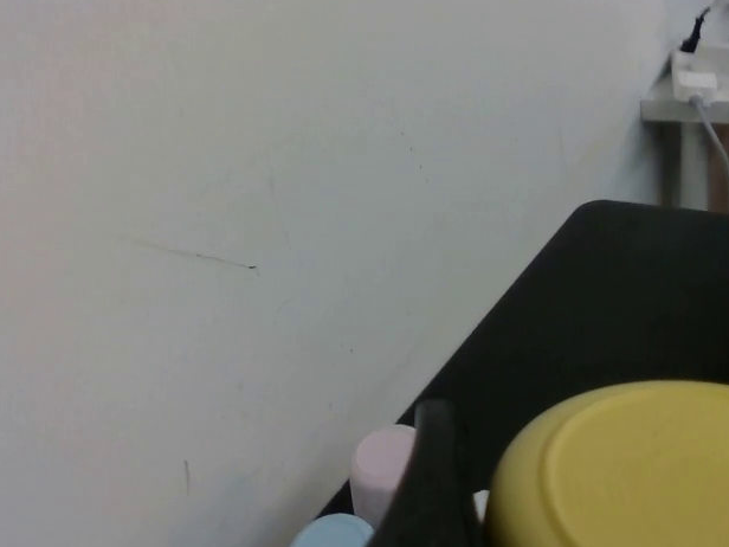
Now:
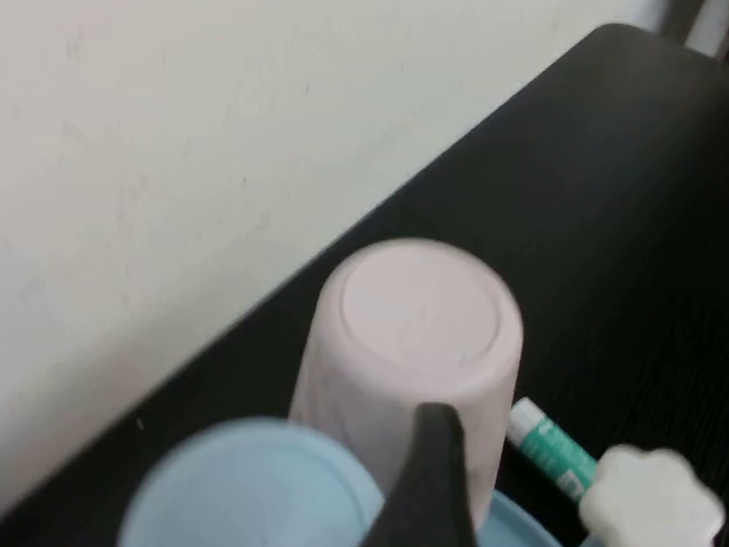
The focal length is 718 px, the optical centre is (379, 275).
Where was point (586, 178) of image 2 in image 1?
[558, 333]
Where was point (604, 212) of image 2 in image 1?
[568, 355]
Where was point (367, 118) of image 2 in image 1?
[391, 350]
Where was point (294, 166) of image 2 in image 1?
[352, 392]
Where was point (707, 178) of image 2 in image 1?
[646, 309]
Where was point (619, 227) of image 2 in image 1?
[579, 364]
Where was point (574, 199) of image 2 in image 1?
[549, 351]
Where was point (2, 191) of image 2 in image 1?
[219, 455]
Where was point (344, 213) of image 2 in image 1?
[397, 403]
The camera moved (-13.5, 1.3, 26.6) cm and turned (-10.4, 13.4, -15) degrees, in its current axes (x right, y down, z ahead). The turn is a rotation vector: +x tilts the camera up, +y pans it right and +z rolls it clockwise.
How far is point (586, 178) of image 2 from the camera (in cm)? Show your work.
Same point in image 1: (558, 333)
Lens distortion: small
Without the rotation = (558, 333) rotated by (10.4, -13.4, 15) degrees = (384, 225)
Disparity in x = 384 - 586 = -202 px
Pixels from centre = 384 - 379 = 5 px
Depth = (focal length · move right - pixels from centre · move ahead) / disparity = (718 · (-13.5) - 5 · 26.6) / (-202) = (-9693 - 133) / (-202) = -9826 / (-202) = 48.6 cm
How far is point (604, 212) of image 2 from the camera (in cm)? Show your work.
Same point in image 1: (568, 355)
Lens distortion: small
Without the rotation = (568, 355) rotated by (10.4, -13.4, 15) degrees = (387, 248)
Disparity in x = 387 - 604 = -217 px
Pixels from centre = 387 - 379 = 8 px
Depth = (focal length · move right - pixels from centre · move ahead) / disparity = (718 · (-13.5) - 8 · 26.6) / (-217) = (-9693 - 212.8) / (-217) = -9905.8 / (-217) = 45.6 cm
